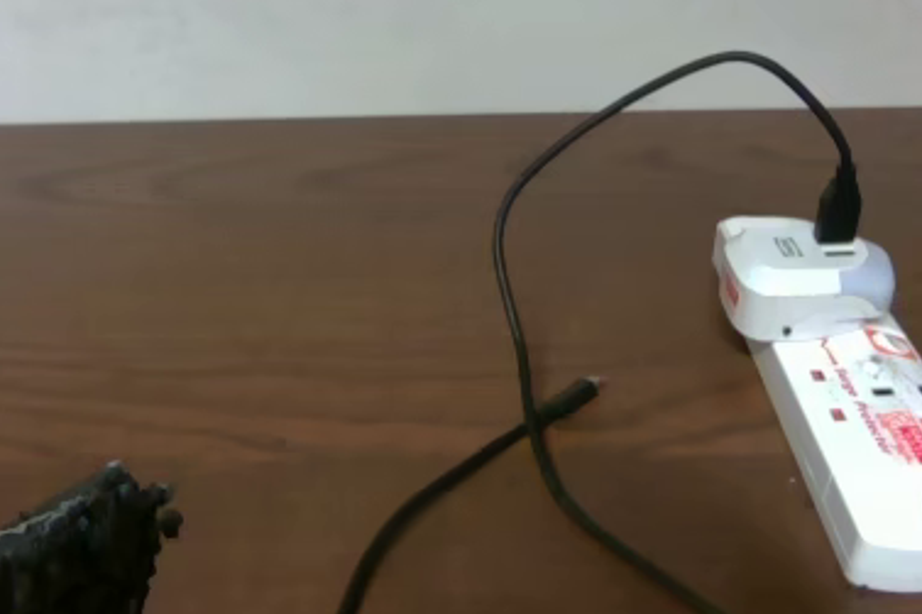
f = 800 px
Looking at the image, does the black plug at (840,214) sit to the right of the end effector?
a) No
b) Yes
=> b
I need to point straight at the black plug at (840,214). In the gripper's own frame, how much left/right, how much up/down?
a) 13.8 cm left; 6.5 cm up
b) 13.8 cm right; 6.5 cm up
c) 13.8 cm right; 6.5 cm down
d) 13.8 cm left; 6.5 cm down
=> c
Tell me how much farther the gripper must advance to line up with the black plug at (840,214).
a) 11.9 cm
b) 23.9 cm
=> b
